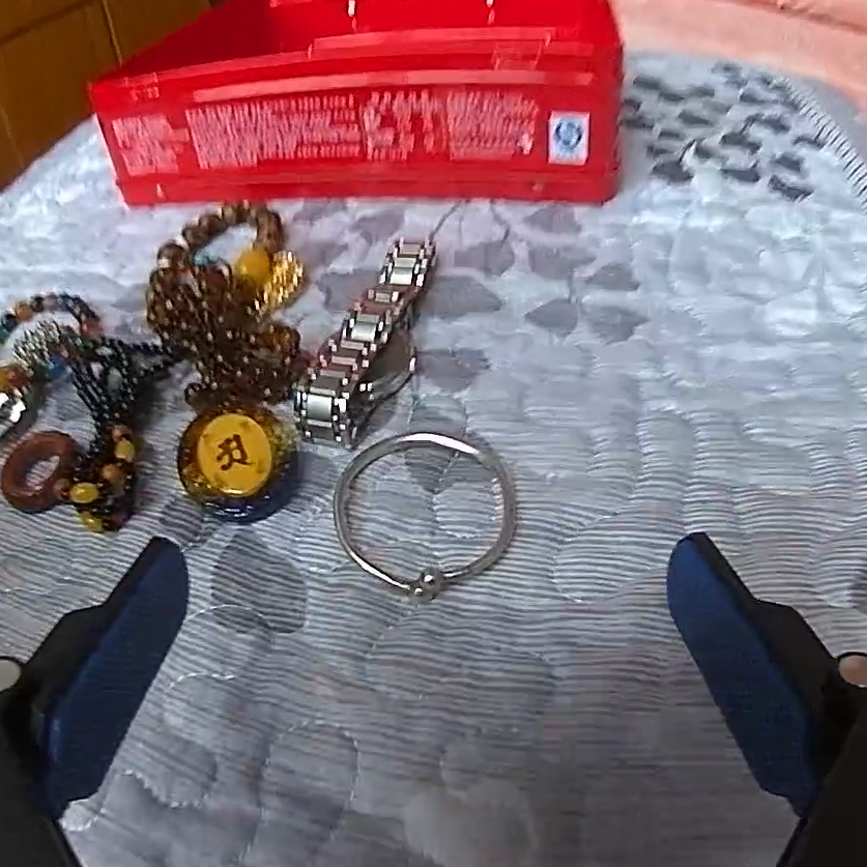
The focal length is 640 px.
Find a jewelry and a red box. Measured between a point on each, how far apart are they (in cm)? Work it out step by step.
Jewelry: pixel (430, 580), depth ≈ 14.1 cm
Red box: pixel (441, 80), depth ≈ 22.5 cm
Offset in the image plane ≈ 15.7 cm
Depth offset = 22.5 − 14.1 = 8.4 cm
Distance = √(offset in the image plane² + depth offset²) = √(15.7² + 8.4²) = 17.8 cm
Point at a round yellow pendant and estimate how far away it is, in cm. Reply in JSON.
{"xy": [234, 450], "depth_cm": 16.6}
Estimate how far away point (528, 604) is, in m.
0.13
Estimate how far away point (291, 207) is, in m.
0.27
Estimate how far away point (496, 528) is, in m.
0.15
